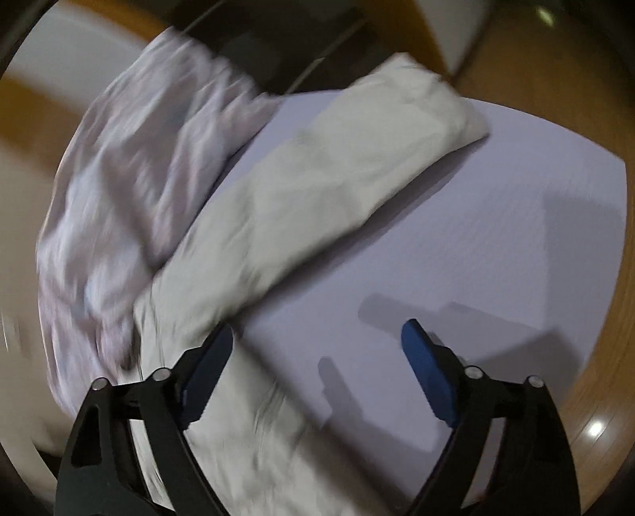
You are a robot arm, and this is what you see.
> Camera distance of the sheet @ (476, 238) (centimeters)? Leave out the unit.
12.7
> How much more remote from the camera is the surface at (284, 282) than the surface at (324, 329) (centimeters)? Leave out the unit.
4.0
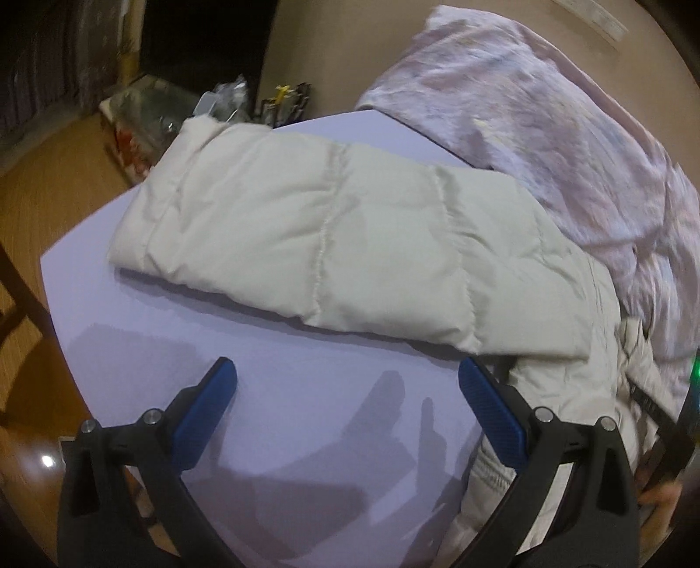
> Camera distance of the cluttered low table @ (174, 109) (centimeters)? Leave out the unit.
73.6
